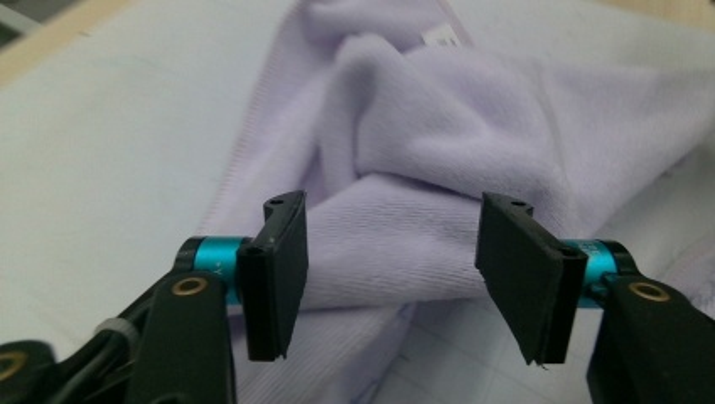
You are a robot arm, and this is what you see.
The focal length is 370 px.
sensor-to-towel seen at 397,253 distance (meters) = 0.10
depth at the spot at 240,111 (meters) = 0.21
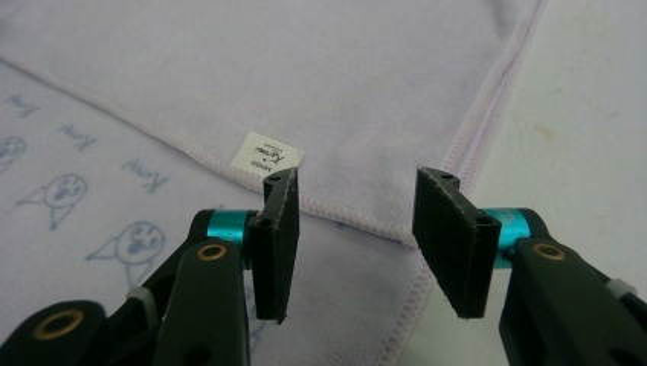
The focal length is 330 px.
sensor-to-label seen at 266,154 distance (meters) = 0.16
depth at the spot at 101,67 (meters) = 0.21
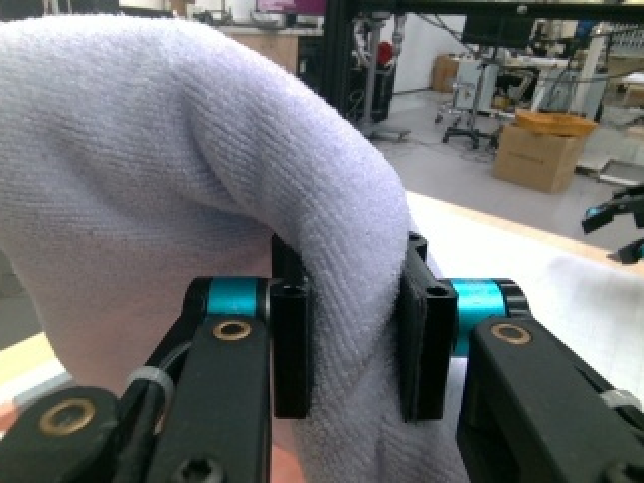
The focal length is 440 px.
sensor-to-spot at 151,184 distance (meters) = 0.09
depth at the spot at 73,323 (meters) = 0.11
